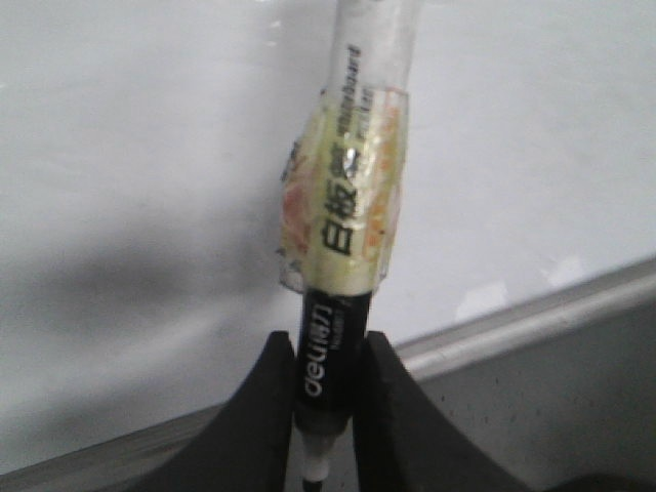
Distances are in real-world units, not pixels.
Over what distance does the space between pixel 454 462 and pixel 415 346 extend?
12.9 cm

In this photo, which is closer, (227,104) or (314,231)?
(314,231)

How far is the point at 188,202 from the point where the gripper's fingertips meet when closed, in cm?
6.6

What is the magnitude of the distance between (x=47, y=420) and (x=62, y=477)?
0.028m

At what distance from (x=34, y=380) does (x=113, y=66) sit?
0.108 m

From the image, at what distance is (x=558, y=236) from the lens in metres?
0.185

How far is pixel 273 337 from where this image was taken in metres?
0.108

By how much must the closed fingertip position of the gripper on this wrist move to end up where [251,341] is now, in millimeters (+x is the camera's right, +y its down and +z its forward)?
(-27, 8, 62)

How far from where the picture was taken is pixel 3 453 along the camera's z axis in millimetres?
181

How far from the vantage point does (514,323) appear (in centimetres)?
19.9

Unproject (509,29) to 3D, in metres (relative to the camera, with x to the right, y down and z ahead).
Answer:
(0.052, -0.056, 0.146)

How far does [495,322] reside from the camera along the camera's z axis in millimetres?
198

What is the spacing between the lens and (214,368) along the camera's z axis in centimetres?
18.1

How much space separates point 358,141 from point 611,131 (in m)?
0.120

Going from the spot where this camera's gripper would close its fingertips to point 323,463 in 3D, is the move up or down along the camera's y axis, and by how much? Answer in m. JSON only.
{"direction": "down", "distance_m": 0.018}

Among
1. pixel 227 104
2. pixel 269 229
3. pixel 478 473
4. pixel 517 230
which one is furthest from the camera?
pixel 517 230

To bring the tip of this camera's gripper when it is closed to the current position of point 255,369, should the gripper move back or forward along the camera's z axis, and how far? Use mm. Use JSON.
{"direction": "back", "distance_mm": 22}

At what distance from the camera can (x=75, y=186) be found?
5.53 inches

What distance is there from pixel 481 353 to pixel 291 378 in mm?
129

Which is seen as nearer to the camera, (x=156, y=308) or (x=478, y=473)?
(x=478, y=473)

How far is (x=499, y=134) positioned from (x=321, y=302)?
0.095m

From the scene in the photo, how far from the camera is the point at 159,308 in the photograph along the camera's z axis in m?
0.164

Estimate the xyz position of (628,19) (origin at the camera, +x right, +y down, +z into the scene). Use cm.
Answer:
(9.0, -6.1, 15.2)

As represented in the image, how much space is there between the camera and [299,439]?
10.8 centimetres

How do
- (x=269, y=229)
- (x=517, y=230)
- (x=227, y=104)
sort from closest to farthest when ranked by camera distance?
1. (x=227, y=104)
2. (x=269, y=229)
3. (x=517, y=230)

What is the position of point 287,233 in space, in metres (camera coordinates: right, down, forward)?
(-0.008, 0.002, 0.102)

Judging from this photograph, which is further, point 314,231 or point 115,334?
point 115,334
